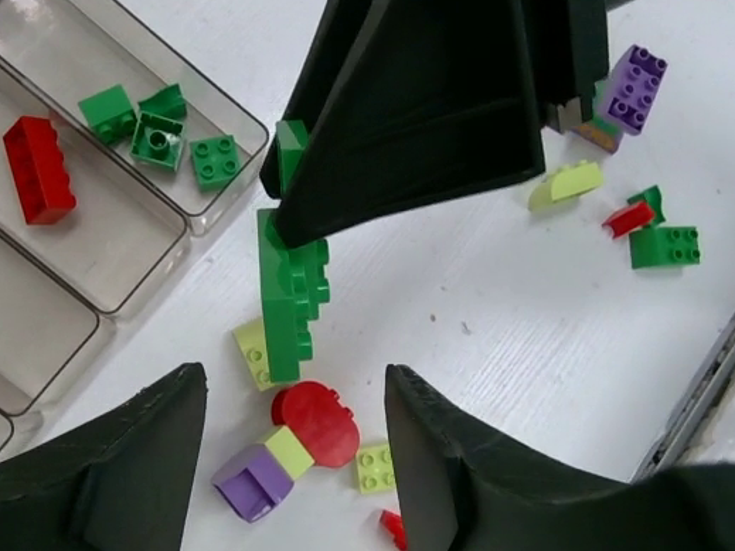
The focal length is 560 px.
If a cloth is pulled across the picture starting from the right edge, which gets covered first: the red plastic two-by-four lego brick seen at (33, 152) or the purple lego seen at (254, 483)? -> the purple lego
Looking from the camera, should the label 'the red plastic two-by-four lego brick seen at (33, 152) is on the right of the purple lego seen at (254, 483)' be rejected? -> yes
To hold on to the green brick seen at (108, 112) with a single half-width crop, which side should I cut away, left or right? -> right
